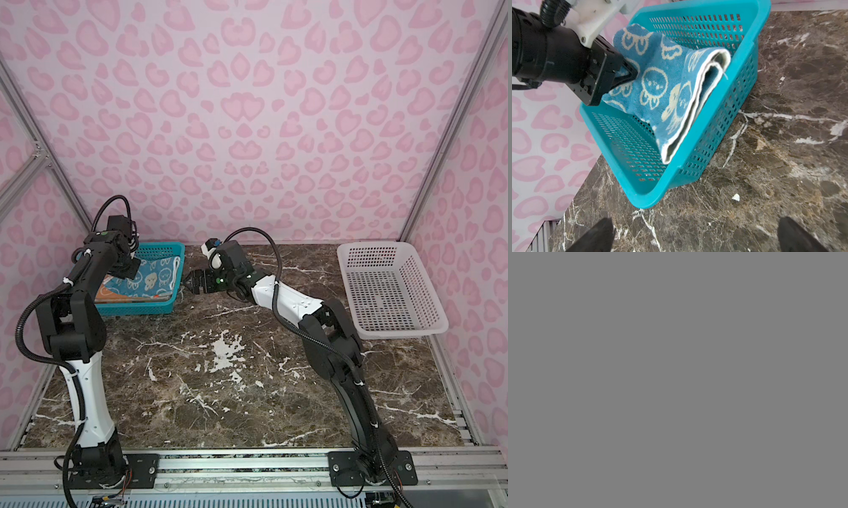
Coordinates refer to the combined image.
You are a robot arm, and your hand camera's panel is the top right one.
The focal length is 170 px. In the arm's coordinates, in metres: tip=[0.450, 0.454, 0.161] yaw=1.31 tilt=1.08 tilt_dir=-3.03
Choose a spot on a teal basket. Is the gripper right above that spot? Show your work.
Teal basket: at (756, 1)
Going straight down, the gripper lands at: (763, 227)
Gap right in the image ≈ 0.060 m (measured in the arm's xy plane; from this camera angle, the point appears left of the landing spot)
Gap up in the image ≈ 0.204 m
Image right, in the arm's axes = (cos(yaw), sin(yaw)) = (cos(1.31), sin(1.31)) = (0.258, 0.966)
Image up, in the arm's axes = (-sin(yaw), cos(yaw)) = (-0.966, 0.258)
Move = gap right * image right + gap up * image up = 0.060 * (0.258, 0.966) + 0.204 * (-0.966, 0.258) = (-0.182, 0.111) m
Goal = tip + move = (0.450, 0.454) + (-0.182, 0.111) = (0.268, 0.565) m
Length of the move = sqrt((-0.182)^2 + 0.111^2) = 0.213 m
Lined up (within 0.02 m)? 0.213 >= 0.02, so no
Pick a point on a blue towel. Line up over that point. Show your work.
Blue towel: at (663, 82)
Going straight down, the gripper lands at: (763, 227)
Gap right in the image ≈ -0.098 m
Gap up in the image ≈ 0.194 m
Image right, in the arm's axes = (cos(yaw), sin(yaw)) = (cos(1.31), sin(1.31)) = (0.258, 0.966)
Image up, in the arm's axes = (-sin(yaw), cos(yaw)) = (-0.966, 0.258)
Move = gap right * image right + gap up * image up = -0.098 * (0.258, 0.966) + 0.194 * (-0.966, 0.258) = (-0.213, -0.045) m
Goal = tip + move = (0.450, 0.454) + (-0.213, -0.045) = (0.237, 0.409) m
Length of the move = sqrt((-0.213)^2 + (-0.045)^2) = 0.218 m
Already lined up (within 0.02 m)? 0.218 >= 0.02, so no
